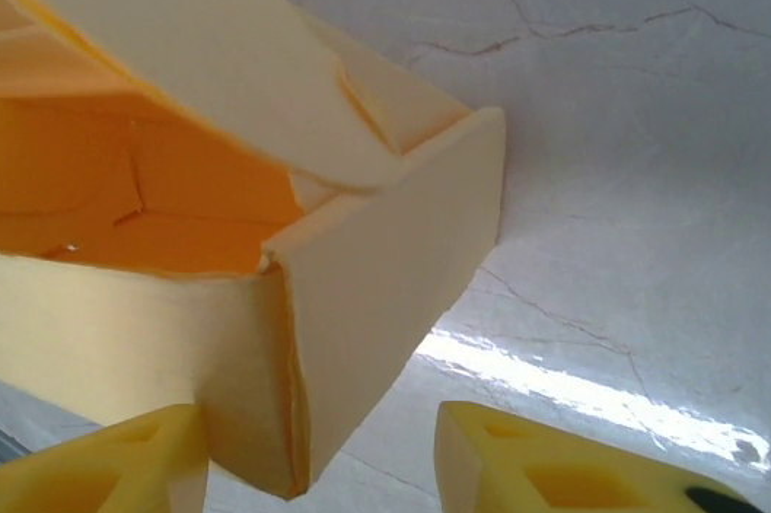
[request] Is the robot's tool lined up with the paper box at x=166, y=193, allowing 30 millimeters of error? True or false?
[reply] false
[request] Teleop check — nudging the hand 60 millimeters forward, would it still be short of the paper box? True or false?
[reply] true
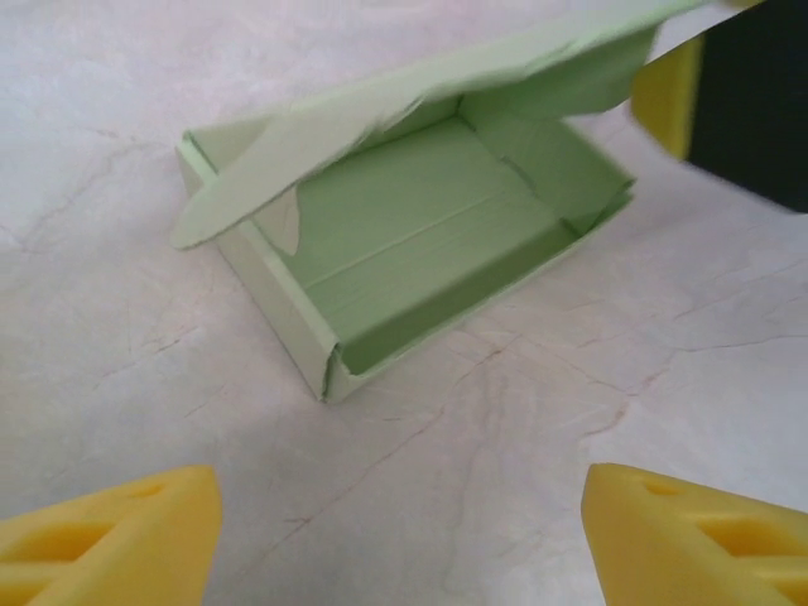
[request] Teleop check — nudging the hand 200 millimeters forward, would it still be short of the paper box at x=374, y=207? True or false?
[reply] false
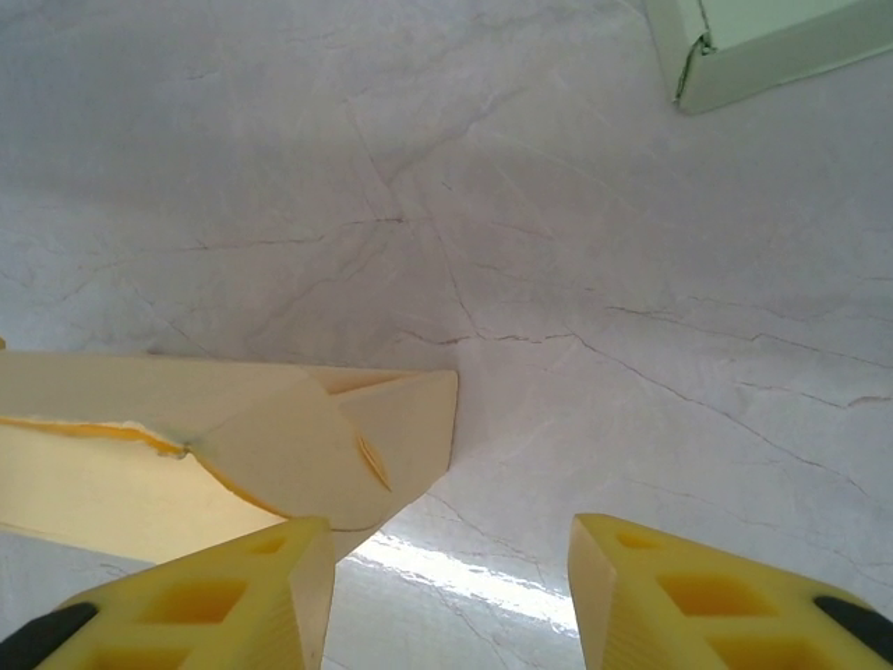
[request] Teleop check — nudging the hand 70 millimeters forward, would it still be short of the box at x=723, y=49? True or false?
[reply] true
